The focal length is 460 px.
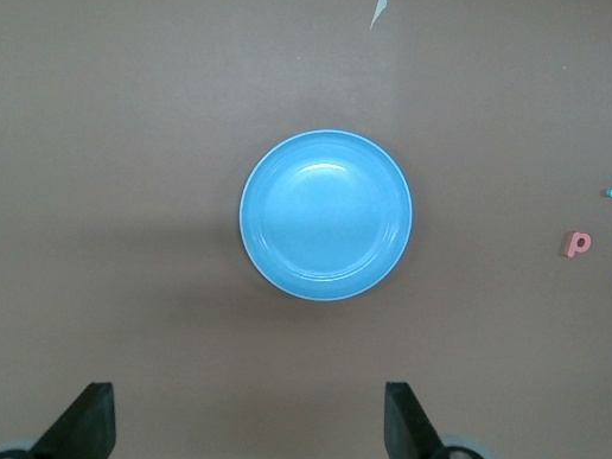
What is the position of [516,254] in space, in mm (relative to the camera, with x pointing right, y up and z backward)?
(259, -30, -581)

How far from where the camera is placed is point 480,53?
0.533m

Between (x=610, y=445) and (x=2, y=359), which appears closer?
(x=2, y=359)

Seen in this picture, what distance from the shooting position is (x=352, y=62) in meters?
0.520

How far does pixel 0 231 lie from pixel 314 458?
47.9 centimetres

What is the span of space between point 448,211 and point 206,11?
363mm

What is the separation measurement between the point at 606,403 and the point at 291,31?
2.045 feet

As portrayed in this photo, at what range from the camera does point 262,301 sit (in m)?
0.560

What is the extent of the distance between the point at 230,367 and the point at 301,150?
0.280 m

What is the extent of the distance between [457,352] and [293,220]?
27.1 cm

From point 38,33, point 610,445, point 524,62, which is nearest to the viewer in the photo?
point 38,33

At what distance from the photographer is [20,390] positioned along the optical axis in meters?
0.550

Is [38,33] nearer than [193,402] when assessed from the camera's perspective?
Yes

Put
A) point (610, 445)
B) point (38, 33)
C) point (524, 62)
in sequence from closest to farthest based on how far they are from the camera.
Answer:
point (38, 33)
point (524, 62)
point (610, 445)

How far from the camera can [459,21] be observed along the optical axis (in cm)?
52.4

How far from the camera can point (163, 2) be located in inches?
19.25

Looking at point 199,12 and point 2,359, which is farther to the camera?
point 2,359

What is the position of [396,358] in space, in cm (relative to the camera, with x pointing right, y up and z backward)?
(11.3, -16.3, -58.9)

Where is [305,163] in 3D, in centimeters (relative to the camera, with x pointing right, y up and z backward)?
(-0.1, 7.6, -52.8)

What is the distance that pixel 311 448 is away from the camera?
0.600m

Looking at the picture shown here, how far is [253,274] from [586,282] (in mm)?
419

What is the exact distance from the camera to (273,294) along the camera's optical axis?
55.9 cm

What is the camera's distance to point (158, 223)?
531 mm
